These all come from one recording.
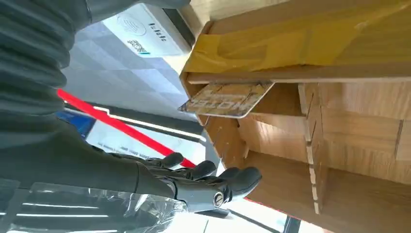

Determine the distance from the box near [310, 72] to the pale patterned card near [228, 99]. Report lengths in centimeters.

5.1

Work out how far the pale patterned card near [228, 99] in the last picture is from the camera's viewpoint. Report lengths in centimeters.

13.5

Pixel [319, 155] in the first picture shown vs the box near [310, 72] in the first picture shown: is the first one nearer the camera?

no

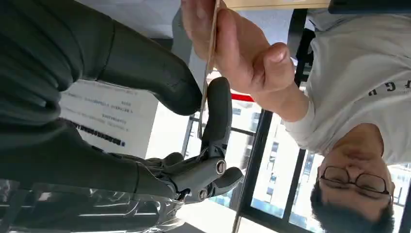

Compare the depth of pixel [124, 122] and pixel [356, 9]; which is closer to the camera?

pixel [356, 9]

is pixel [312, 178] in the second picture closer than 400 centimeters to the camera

yes

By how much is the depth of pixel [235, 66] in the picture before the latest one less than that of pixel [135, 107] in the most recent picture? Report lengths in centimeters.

248.1

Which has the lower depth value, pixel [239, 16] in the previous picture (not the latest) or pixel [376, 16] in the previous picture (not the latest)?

pixel [376, 16] in the previous picture (not the latest)

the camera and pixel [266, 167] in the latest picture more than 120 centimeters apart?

yes

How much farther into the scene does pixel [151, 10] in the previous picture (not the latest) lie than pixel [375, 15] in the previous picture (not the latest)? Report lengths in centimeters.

6.5

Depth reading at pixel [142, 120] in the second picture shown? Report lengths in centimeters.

256.4

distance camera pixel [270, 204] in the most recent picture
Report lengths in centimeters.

260.3

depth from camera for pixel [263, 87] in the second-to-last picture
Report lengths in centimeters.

13.4

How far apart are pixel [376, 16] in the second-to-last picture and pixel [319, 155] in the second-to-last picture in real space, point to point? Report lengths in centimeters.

10.9

